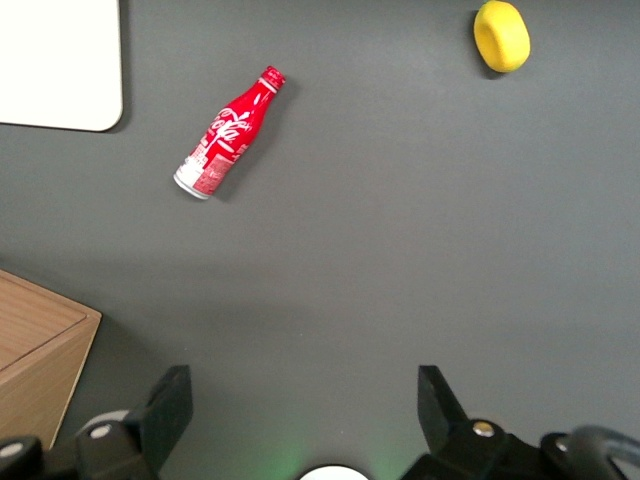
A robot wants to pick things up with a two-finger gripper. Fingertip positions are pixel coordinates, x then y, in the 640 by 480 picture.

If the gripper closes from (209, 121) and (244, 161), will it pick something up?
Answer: Yes

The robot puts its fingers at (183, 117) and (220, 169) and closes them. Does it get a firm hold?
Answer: No

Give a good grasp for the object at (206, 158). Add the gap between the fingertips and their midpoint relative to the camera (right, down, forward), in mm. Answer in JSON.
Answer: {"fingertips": [[211, 114], [256, 151]], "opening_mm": 73, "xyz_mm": [-116, -138, 494]}

